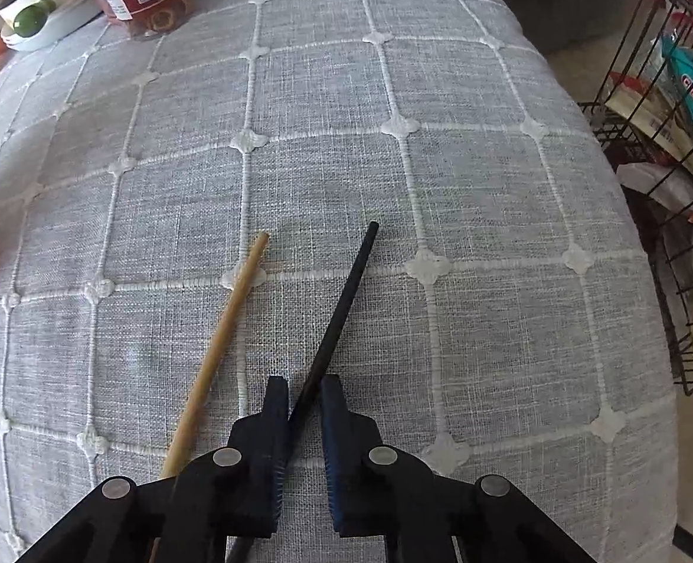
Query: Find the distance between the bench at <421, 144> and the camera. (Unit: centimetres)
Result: 15.4 centimetres
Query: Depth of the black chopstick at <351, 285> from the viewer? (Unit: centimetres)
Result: 13.5 centimetres
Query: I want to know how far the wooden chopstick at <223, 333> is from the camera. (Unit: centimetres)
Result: 12.9 centimetres
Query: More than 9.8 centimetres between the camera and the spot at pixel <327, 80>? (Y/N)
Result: Y
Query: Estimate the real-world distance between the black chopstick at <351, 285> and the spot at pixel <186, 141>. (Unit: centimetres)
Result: 11.2 centimetres
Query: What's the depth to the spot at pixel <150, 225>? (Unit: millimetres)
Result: 148 millimetres
